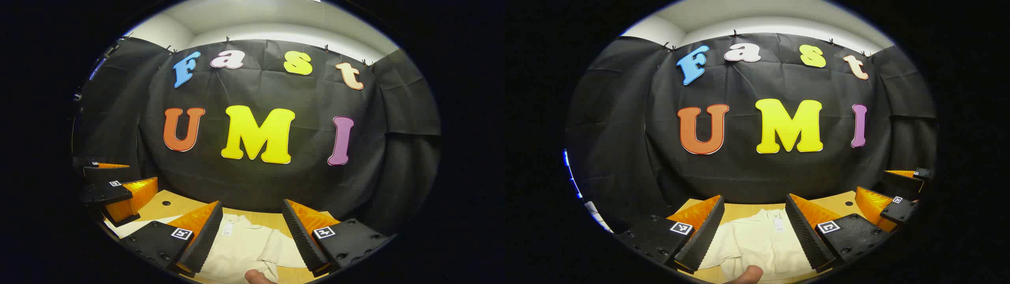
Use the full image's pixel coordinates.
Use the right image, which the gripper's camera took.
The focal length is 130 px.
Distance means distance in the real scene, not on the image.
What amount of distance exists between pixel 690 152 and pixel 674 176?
0.23 metres

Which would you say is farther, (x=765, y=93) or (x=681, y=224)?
(x=765, y=93)

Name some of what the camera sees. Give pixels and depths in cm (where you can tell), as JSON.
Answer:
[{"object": "cream short-sleeved garment", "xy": [757, 241]}, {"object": "wooden table", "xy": [837, 203], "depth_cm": 55.6}]

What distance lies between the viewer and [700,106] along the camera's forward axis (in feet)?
1.99

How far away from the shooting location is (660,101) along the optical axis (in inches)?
22.20

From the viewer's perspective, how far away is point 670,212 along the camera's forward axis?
661 millimetres

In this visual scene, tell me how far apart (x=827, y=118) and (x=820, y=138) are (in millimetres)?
133

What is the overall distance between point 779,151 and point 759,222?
0.40 metres

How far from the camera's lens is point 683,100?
603 millimetres

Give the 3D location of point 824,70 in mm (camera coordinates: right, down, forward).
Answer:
(436, -542, 579)

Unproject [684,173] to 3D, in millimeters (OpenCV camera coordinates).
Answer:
(-424, 191, 632)

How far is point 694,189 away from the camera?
65.8cm

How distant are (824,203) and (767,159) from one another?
0.45 metres

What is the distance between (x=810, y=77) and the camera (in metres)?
0.58

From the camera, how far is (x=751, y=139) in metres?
0.60

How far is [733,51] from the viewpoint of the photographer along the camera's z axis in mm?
566

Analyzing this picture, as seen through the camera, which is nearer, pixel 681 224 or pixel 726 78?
pixel 681 224
